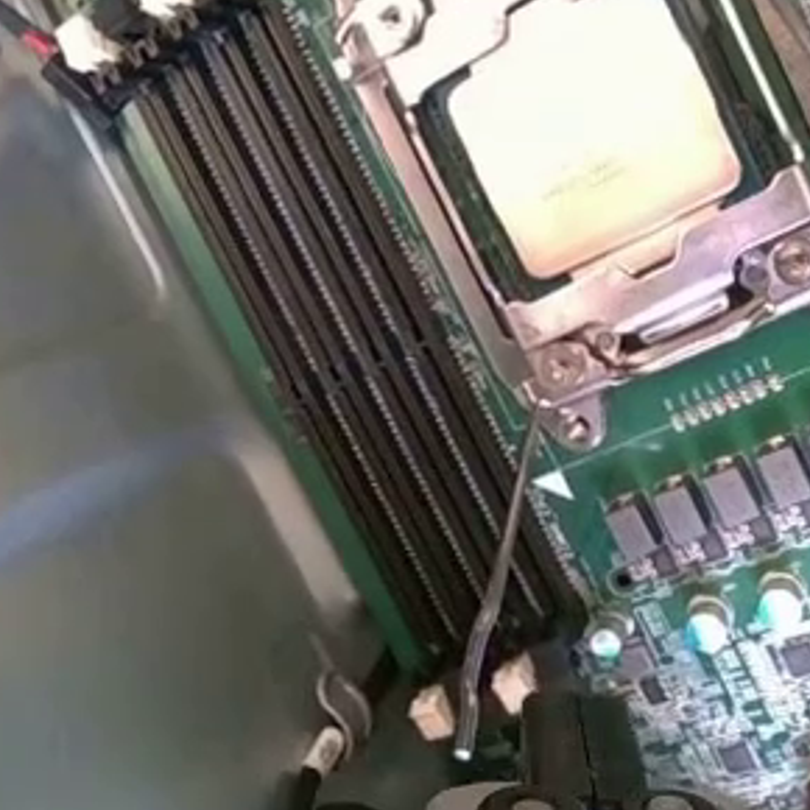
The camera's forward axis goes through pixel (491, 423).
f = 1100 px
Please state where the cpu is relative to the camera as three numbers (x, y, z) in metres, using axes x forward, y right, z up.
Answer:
(0.190, 0.017, 0.052)
